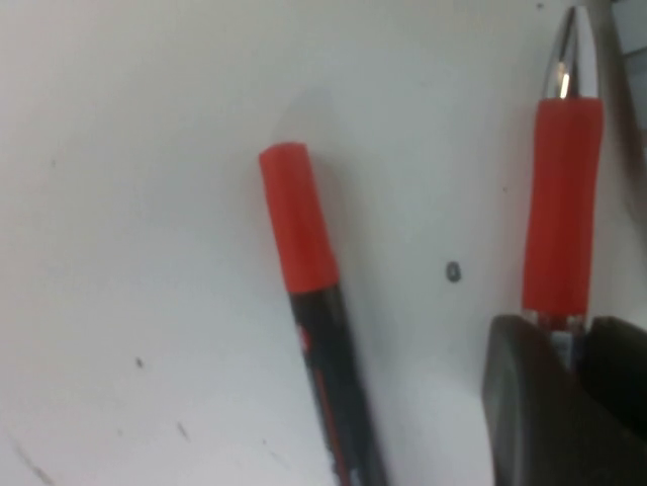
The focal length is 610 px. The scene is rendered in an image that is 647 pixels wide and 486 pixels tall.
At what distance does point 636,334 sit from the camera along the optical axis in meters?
0.103

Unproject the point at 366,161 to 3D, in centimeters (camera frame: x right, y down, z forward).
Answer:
(1.0, -1.7, 11.8)

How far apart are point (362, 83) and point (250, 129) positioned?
0.076 ft

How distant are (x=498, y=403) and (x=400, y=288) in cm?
2.9

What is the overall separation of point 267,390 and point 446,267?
4.3cm

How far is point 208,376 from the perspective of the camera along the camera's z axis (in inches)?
4.72

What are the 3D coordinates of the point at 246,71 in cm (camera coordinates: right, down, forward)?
(-1.3, -3.3, 11.3)

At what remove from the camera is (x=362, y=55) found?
116mm

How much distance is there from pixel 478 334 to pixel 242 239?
52 mm

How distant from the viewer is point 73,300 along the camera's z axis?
0.378 ft

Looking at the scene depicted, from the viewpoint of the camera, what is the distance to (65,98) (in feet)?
0.362

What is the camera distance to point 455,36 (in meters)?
0.117

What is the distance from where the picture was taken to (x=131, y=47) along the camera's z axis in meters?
0.111

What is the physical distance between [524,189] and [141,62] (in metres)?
0.077

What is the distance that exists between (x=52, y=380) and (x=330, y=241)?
59 mm

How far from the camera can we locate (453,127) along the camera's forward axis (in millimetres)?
120

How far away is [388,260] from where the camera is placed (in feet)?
0.397

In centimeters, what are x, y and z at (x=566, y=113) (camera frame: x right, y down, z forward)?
(4.6, -2.5, 11.3)
